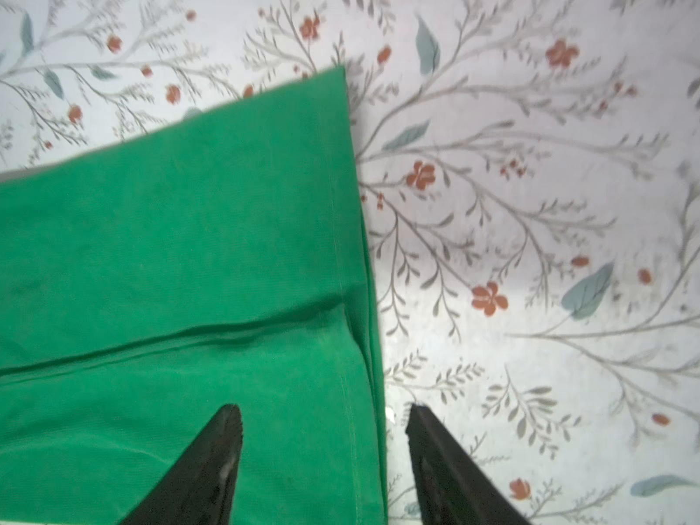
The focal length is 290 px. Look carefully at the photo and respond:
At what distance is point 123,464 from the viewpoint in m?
0.20

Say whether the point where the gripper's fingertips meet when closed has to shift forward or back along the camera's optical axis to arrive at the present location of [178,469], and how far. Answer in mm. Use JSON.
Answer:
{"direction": "back", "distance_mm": 30}

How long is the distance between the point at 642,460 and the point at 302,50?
28.7cm

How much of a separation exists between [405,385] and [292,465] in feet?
0.29

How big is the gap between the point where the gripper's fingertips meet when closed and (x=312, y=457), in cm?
11.3

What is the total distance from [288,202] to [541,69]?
15.4 cm

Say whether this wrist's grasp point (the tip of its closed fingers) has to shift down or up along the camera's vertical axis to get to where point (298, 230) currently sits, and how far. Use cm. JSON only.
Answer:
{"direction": "up", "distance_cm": 6.7}

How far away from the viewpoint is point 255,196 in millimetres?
179

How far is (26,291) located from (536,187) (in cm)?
34.2

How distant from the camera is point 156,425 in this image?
0.631 feet

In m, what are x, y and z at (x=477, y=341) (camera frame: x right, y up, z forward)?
(0.072, -0.042, 0.176)

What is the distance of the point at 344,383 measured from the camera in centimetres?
18.1

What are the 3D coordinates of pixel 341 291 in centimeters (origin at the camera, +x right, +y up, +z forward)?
(-0.6, -1.6, 17.8)

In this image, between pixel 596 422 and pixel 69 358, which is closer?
pixel 596 422

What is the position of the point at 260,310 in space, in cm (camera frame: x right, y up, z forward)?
(-5.8, -2.9, 18.3)

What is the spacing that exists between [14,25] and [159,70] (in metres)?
0.12

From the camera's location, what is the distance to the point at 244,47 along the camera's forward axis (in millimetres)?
175

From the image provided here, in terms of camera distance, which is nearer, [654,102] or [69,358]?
[654,102]

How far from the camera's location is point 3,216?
191 mm

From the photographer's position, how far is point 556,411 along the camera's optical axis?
0.575 ft

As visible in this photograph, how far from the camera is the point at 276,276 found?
181 millimetres

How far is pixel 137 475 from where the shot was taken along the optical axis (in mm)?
196

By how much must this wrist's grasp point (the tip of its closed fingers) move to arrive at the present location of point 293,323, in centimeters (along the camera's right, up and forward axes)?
(-2.7, 1.2, 8.7)

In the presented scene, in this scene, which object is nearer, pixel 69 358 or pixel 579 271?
pixel 579 271

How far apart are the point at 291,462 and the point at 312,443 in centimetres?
1.9
